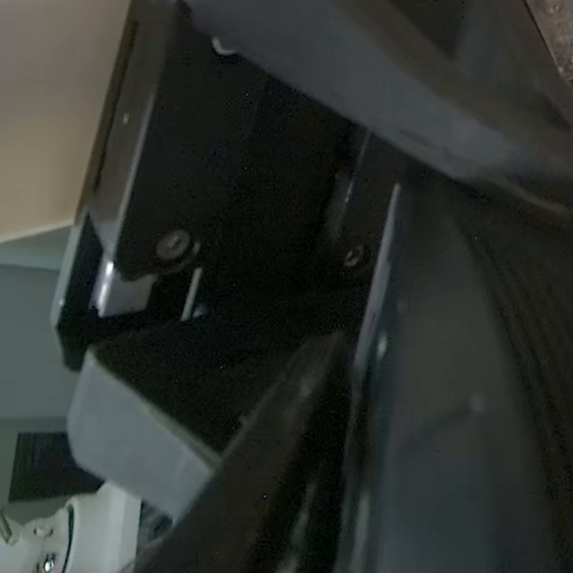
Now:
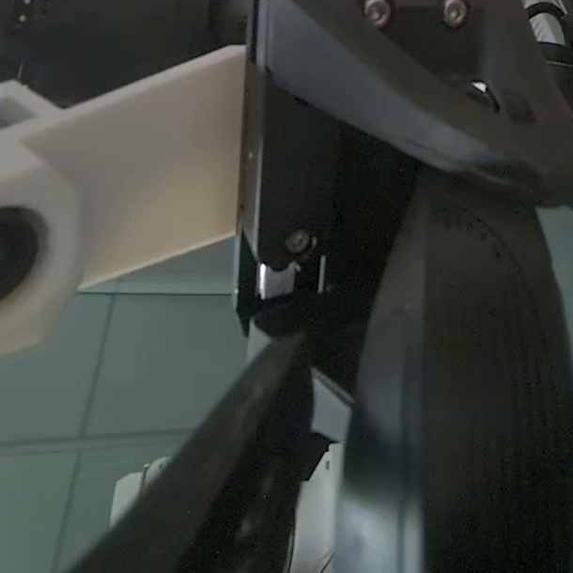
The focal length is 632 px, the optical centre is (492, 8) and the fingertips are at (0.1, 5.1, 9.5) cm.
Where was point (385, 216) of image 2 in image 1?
[290, 233]
